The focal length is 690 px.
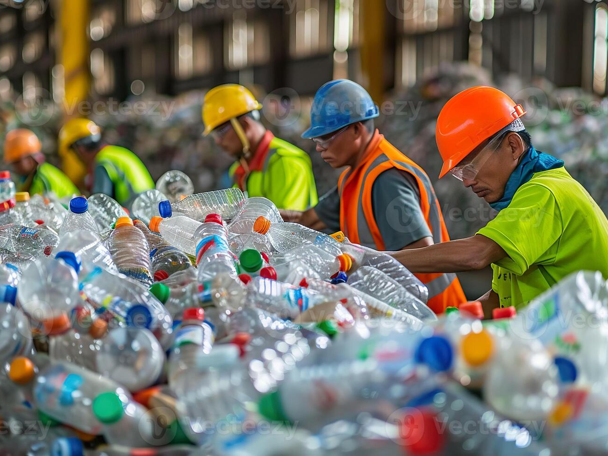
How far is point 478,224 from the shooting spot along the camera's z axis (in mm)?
7794

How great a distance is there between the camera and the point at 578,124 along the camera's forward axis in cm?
795

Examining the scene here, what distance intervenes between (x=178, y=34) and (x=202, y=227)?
16.5 m

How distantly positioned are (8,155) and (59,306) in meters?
4.65

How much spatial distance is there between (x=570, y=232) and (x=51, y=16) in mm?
24051

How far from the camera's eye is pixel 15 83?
24755mm

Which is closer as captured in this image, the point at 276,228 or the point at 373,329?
the point at 373,329

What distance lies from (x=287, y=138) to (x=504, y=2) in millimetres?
4399

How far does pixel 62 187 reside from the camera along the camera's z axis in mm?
5967

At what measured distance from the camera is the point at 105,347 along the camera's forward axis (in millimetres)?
1651

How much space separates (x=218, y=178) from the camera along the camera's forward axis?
11.1m

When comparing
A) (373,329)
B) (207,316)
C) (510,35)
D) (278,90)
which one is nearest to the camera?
(373,329)

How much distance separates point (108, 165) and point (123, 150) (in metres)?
0.31

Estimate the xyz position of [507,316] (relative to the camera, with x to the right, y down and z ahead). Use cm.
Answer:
(53, 23, 180)

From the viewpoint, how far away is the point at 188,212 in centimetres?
301

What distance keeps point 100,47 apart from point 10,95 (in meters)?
6.60

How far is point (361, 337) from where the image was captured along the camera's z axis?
1464 mm

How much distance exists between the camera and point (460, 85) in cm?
967

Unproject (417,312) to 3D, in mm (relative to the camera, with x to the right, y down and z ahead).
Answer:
(378, 282, 2298)

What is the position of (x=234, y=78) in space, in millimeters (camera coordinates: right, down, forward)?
(-1684, -3624, 16775)

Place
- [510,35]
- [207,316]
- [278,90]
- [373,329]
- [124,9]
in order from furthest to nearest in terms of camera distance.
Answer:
[124,9], [278,90], [510,35], [207,316], [373,329]

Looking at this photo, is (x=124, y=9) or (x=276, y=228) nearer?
(x=276, y=228)

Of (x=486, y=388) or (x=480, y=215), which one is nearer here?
(x=486, y=388)
